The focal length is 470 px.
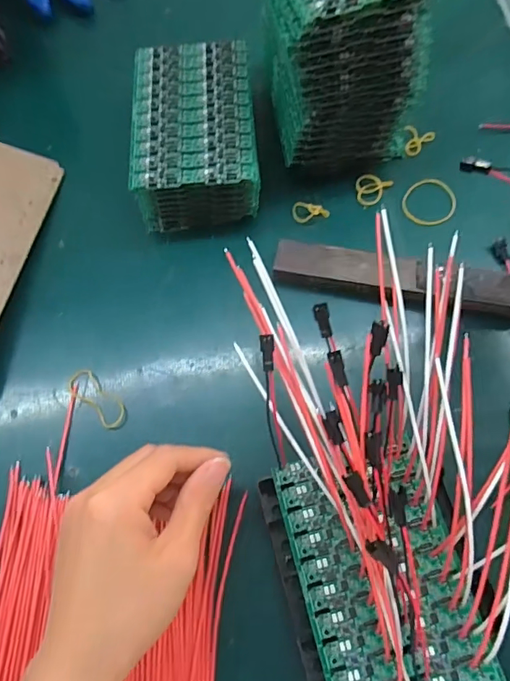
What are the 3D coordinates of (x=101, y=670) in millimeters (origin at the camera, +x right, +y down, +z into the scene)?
(-65, 139, 201)

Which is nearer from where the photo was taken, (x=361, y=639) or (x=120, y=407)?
(x=361, y=639)

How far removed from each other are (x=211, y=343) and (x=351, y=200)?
167 millimetres

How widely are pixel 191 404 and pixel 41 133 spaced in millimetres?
292

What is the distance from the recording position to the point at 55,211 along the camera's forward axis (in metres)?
0.400

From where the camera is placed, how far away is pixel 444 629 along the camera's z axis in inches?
10.13

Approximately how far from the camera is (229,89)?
1.198ft

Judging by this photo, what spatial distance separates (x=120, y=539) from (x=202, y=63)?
351 mm

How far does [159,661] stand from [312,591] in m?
0.096

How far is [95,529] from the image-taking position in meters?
0.212

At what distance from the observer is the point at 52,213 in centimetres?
39.9

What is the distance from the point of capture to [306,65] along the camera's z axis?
301 millimetres

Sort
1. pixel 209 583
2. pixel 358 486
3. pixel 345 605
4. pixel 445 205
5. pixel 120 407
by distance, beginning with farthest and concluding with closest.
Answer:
pixel 445 205 → pixel 120 407 → pixel 209 583 → pixel 345 605 → pixel 358 486

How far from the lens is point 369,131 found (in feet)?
1.182

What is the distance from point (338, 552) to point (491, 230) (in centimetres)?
27.2

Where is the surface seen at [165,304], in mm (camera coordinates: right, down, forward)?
(-70, -28, 373)

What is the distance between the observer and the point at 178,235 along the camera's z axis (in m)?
0.390

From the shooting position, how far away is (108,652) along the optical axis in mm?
203

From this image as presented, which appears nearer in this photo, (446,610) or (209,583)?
(446,610)

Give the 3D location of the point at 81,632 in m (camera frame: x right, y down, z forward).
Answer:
(-0.073, 0.124, 0.202)

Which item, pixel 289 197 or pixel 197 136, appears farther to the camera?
pixel 289 197

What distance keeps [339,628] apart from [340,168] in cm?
34.2

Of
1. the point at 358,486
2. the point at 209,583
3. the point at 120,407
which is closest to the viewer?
the point at 358,486
